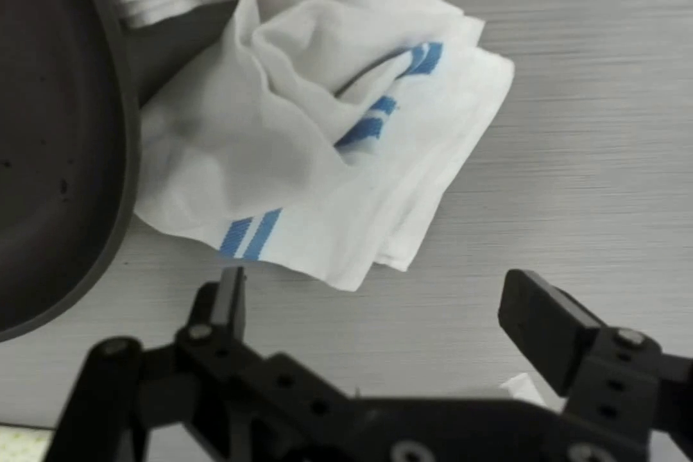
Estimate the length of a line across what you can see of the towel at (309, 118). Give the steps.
Physical size ≈ 16.5 cm
Edge pixels: (180, 71), (456, 173)
Size in pixels = sqrt((456 - 180)^2 + (173 - 71)^2) = 294 px
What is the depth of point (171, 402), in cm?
11.1
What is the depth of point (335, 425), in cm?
8.0
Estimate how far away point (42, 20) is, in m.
0.234
